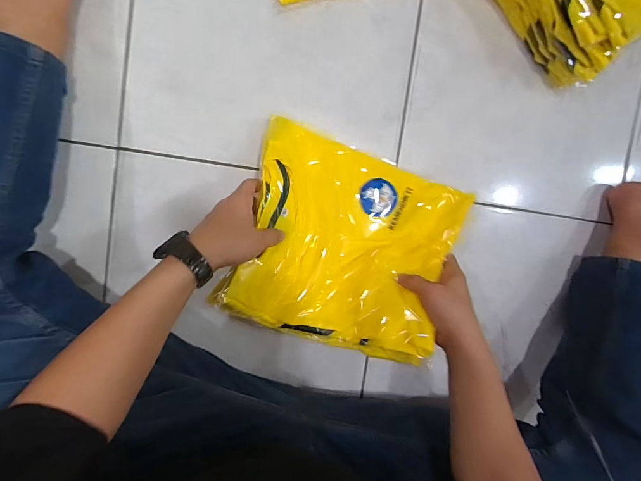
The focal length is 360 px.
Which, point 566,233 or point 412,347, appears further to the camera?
point 566,233

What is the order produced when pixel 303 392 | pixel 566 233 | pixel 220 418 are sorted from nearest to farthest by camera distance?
pixel 220 418
pixel 303 392
pixel 566 233

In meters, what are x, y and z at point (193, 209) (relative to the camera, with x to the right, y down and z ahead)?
(-0.187, -0.045, 0.537)

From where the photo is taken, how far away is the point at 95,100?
1.628 feet

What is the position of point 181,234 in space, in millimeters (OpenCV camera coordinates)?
(-149, -6, 390)

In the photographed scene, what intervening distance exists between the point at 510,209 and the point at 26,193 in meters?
0.662

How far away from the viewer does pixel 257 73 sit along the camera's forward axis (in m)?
0.521

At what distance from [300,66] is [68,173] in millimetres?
355

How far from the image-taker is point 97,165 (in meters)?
0.502

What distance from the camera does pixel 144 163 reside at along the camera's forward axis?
0.512 m

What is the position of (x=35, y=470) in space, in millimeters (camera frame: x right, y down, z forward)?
(-224, 181, 287)

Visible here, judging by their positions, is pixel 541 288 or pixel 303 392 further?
pixel 541 288

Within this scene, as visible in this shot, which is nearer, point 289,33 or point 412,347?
point 412,347

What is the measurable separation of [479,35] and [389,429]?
22.98 inches

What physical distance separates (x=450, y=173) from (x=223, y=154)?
0.355 metres

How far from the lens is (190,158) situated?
522 millimetres

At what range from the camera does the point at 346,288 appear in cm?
49.8

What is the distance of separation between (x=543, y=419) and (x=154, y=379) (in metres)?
0.513

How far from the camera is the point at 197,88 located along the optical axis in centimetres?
51.3

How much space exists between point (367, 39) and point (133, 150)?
1.205 feet

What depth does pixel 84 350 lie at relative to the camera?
13.05 inches

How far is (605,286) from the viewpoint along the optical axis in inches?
20.89

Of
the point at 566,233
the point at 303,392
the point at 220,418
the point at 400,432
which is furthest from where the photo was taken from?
the point at 566,233
